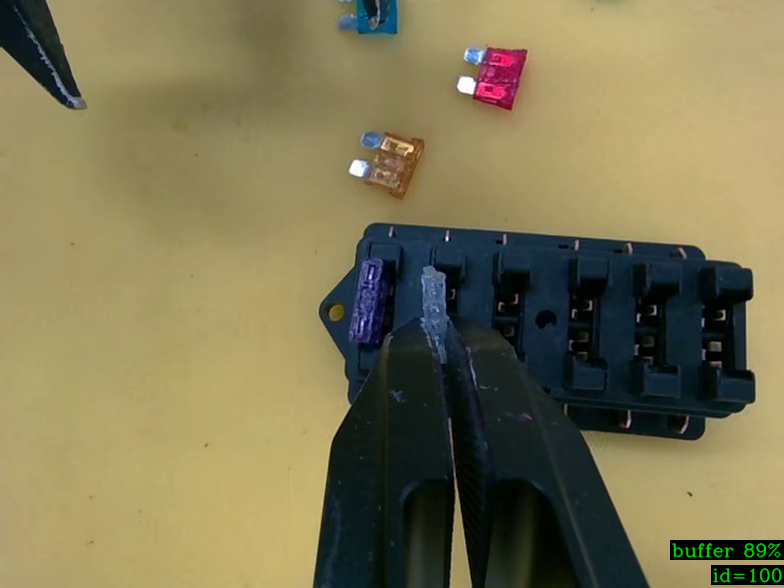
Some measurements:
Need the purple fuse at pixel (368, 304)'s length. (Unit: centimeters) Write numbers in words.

two centimetres

